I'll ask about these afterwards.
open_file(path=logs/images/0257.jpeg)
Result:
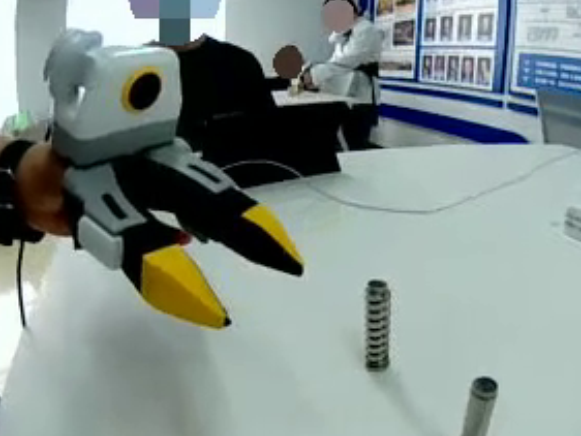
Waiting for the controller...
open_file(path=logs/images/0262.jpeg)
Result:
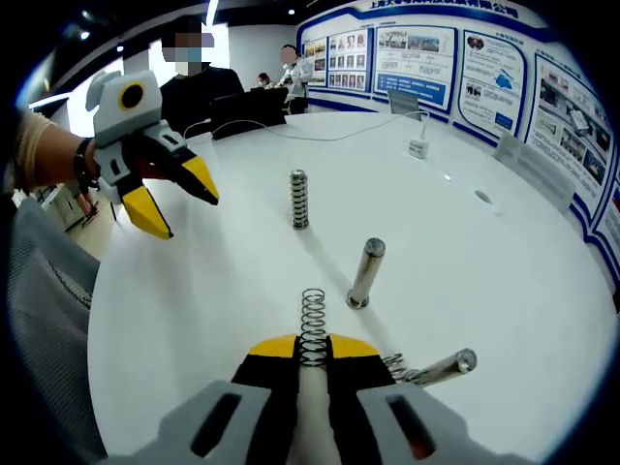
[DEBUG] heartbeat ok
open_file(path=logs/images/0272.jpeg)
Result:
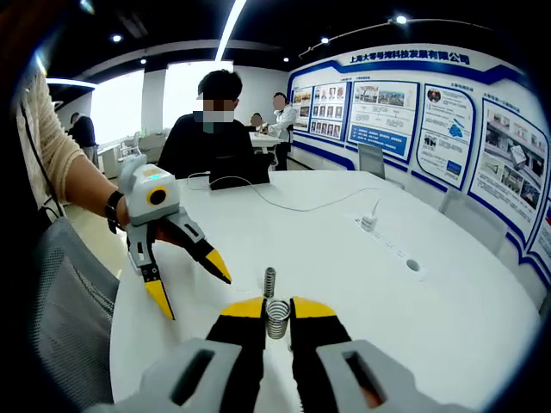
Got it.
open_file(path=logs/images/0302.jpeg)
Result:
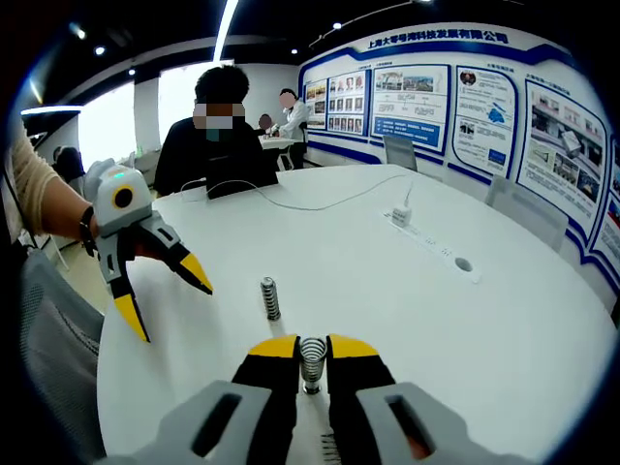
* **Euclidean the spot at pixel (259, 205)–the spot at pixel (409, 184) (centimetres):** 56
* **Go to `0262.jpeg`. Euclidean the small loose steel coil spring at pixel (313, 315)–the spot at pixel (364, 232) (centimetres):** 10
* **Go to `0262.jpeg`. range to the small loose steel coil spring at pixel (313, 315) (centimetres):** 13
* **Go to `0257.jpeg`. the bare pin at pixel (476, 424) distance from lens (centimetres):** 15
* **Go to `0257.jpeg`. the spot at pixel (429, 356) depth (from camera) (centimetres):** 26
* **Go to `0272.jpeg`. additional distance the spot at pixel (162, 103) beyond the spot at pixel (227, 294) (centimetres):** 269
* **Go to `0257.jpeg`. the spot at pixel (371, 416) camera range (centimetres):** 21
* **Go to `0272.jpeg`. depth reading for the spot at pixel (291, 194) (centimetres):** 62
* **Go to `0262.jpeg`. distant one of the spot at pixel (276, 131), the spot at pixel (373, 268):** spot at pixel (276, 131)
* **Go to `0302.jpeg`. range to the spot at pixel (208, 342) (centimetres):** 18
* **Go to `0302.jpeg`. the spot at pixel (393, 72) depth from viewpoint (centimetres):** 173
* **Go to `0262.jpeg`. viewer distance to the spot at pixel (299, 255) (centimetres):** 17
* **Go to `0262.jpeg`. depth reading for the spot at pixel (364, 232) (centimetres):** 20
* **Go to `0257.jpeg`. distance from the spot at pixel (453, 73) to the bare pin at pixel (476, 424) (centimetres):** 343
